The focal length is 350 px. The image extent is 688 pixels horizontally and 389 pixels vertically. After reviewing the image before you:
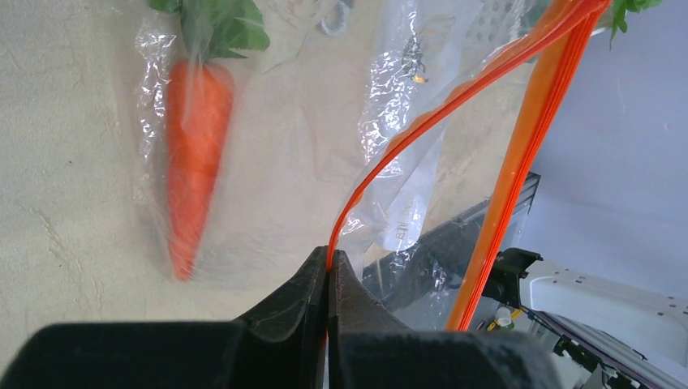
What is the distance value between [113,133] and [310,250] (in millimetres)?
234

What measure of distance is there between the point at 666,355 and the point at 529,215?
0.455m

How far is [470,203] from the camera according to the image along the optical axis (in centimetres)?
62.2

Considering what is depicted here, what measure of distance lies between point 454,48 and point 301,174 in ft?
0.775

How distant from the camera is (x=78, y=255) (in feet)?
0.842

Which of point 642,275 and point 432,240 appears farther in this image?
point 642,275

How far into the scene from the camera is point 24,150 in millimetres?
213

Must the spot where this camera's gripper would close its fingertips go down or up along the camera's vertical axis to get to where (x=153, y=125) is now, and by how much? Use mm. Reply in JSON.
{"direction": "up", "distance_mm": 76}

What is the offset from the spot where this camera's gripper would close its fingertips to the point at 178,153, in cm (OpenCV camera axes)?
(-12.4, -5.7, 12.1)

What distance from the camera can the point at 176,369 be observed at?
0.098 feet

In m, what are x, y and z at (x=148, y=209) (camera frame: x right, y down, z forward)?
(-0.157, 0.011, 0.274)

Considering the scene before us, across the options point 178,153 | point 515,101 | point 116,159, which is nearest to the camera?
point 116,159

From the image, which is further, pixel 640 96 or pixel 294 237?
pixel 640 96

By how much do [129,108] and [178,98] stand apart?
0.032m

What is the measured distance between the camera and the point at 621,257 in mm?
673

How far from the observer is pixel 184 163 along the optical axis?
0.273 m

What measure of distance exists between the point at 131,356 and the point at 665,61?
0.749 meters

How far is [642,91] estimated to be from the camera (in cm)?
56.8

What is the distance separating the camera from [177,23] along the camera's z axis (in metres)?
0.235

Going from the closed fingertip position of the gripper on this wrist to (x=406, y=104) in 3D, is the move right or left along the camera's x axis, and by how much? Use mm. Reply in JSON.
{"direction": "right", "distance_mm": 75}

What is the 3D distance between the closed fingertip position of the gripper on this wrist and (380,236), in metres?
0.344

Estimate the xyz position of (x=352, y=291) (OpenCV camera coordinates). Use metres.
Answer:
(0.001, 0.026, 0.095)

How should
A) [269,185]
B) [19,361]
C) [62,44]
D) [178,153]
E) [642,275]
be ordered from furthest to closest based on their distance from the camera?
[642,275] → [269,185] → [178,153] → [62,44] → [19,361]

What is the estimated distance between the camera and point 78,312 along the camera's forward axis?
0.273 m

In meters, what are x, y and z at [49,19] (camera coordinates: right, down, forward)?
(-0.170, -0.100, 0.196)

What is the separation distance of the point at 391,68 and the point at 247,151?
17.7cm
